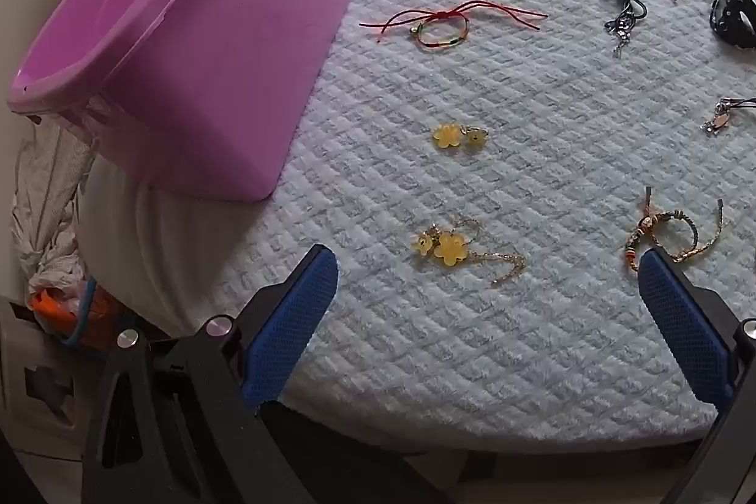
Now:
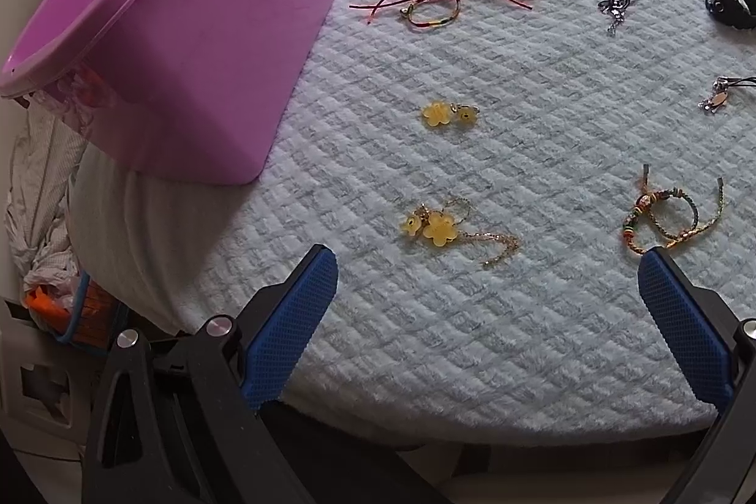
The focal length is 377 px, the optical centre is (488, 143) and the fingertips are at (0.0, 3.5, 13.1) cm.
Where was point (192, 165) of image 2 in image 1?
[205, 183]
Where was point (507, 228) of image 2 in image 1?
[515, 249]
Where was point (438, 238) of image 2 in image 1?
[448, 258]
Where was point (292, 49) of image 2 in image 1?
[302, 67]
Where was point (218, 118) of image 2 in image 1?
[233, 139]
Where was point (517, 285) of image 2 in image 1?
[524, 302]
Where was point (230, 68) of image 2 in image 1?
[244, 90]
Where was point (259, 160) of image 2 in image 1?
[272, 178]
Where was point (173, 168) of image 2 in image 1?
[186, 185]
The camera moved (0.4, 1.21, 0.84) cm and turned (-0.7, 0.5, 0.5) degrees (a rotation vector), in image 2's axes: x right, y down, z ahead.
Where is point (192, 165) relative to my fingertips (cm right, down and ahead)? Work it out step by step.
Same point in image 1: (205, 183)
Lens distortion: too large to triangulate
Depth ≈ 20.8 cm
Right of the camera ≈ -21.3 cm
Down from the camera ≈ 1.6 cm
From the fingertips = (right, down, depth) − fingertips = (-21.3, 1.6, 20.8) − (0.0, 3.5, 13.1) = (-21.3, -1.9, 7.7) cm
If I closed now, would that point be between the fingertips? no
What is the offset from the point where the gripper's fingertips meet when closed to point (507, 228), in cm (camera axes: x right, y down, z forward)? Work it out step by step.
Same point in image 1: (515, 249)
Lens distortion: too large to triangulate
Depth ≈ 22.5 cm
Right of the camera = (x − centre x) × depth / focal length = (507 − 488) × 22.5 / 377 = 1.1 cm
Down from the camera = (y − centre y) × depth / focal length = (228 − 143) × 22.5 / 377 = 5.1 cm
From the fingertips = (right, down, depth) − fingertips = (1.1, 5.1, 22.5) − (0.0, 3.5, 13.1) = (1.1, 1.6, 9.4) cm
If I closed now, would that point be between the fingertips? no
